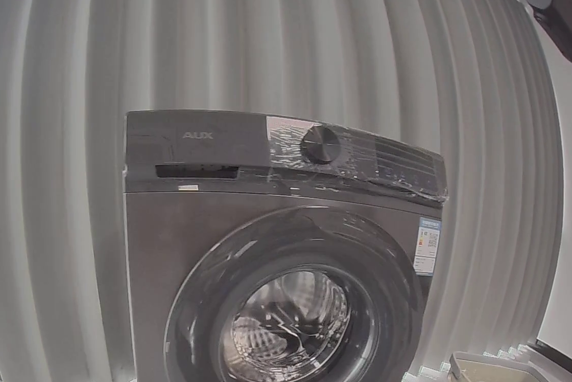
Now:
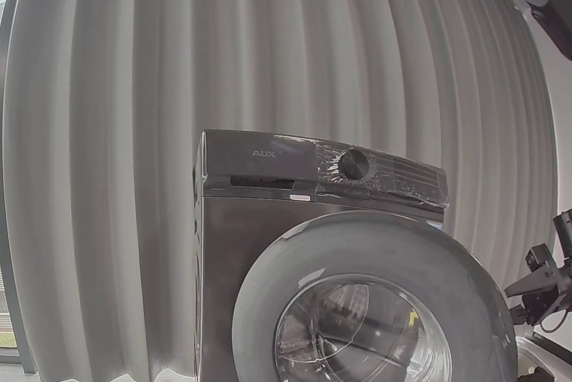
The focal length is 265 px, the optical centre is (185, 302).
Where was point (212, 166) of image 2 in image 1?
[137, 154]
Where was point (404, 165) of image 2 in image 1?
[389, 148]
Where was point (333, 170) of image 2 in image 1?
[292, 152]
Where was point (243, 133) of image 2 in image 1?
[175, 113]
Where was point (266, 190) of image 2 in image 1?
[205, 181]
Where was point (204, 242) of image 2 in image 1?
[129, 246]
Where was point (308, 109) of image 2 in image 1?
[286, 95]
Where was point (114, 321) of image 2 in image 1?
[75, 330]
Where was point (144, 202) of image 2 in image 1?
[100, 201]
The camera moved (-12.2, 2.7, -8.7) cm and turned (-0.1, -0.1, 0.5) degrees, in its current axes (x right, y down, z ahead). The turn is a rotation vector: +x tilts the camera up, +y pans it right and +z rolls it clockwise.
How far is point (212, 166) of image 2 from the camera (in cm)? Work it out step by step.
Match in image 1: (137, 154)
Lens distortion: too large to triangulate
Depth ≈ 43.6 cm
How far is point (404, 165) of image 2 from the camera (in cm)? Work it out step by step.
Match in image 1: (389, 148)
Lens distortion: too large to triangulate
Depth ≈ 42.9 cm
